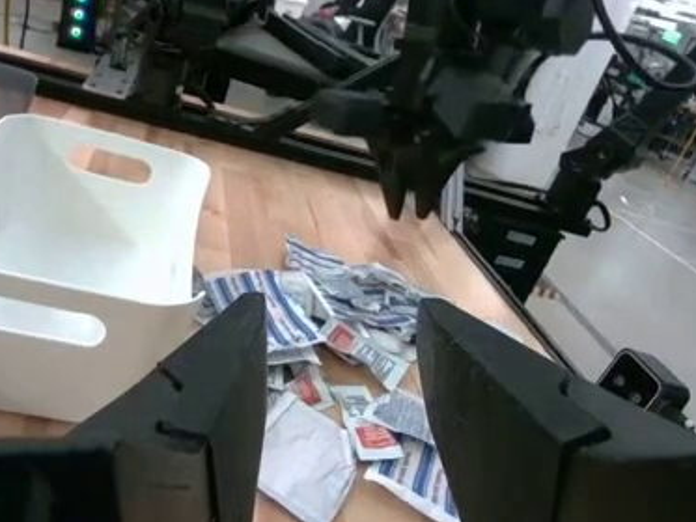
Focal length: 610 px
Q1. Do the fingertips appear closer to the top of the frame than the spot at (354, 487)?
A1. Yep.

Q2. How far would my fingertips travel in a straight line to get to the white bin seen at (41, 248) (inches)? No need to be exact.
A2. Estimated at 15 in.

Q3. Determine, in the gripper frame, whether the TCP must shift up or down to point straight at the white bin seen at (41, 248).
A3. It's down in the gripper's frame.

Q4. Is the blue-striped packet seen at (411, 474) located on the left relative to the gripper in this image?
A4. Nope.

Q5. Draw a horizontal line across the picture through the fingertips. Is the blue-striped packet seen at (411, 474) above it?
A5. Nope.

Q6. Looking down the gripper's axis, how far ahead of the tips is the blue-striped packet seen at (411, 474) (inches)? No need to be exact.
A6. 7 in forward.

